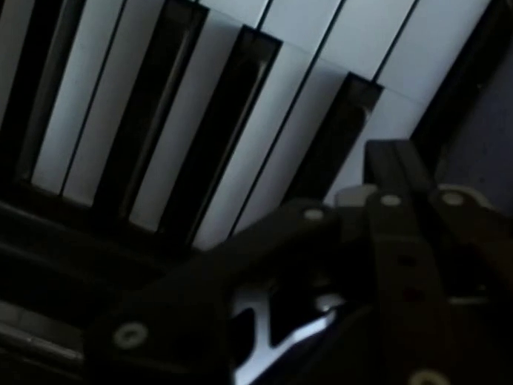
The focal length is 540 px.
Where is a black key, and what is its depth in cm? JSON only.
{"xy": [256, 48], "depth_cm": 20.0}
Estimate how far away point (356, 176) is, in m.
0.218
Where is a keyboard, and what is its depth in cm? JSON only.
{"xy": [134, 30], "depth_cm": 20.0}
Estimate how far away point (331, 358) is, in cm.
8.3
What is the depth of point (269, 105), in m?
0.210
